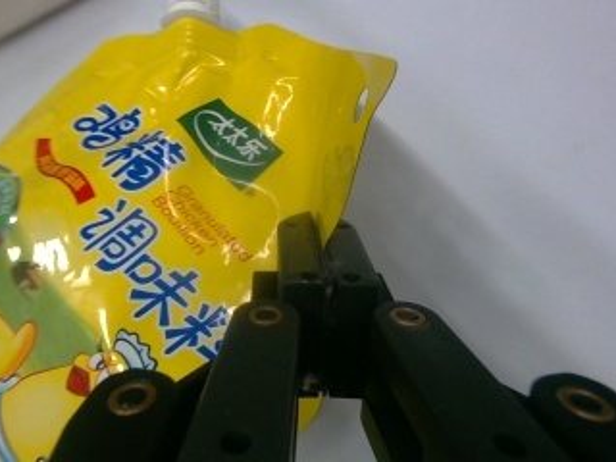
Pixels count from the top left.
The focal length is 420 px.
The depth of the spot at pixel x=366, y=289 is 8 centimetres.
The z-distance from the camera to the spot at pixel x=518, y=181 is 15 centimetres.
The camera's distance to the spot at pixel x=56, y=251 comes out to 11 centimetres.
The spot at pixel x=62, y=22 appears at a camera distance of 18 centimetres.
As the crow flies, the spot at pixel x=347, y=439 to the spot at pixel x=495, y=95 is 13 centimetres.
